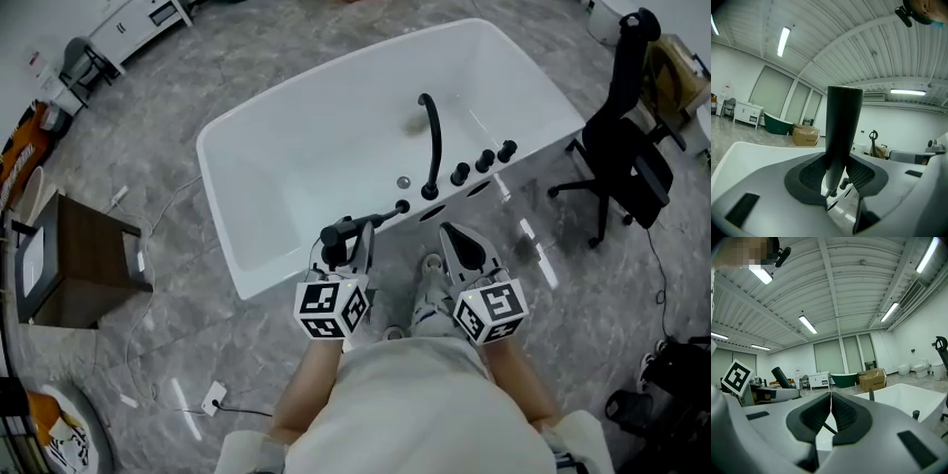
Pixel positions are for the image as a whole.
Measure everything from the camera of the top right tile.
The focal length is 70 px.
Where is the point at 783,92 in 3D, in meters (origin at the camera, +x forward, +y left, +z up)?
(2.893, 2.197, 1.237)

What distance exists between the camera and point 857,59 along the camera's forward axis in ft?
5.19

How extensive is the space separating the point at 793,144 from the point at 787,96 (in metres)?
2.25

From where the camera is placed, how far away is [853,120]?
0.07 metres

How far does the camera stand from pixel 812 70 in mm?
2609

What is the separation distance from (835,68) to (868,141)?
3.60 metres

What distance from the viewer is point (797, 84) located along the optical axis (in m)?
3.27

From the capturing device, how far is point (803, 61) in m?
2.19

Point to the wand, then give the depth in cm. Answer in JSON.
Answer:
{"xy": [843, 129], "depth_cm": 6.9}

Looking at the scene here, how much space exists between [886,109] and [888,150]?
6.340 ft

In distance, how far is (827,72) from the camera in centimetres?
236.8

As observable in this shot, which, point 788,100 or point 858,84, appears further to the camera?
point 788,100

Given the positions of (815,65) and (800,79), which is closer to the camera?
(815,65)

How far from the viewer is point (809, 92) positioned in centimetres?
374.3

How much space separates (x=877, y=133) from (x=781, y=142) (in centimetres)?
257.3

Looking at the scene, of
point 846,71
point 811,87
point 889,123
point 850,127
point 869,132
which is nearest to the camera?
point 850,127

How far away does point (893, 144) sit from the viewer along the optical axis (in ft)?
7.54

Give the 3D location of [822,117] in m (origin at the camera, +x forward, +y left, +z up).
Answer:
(4.475, 0.432, 0.074)
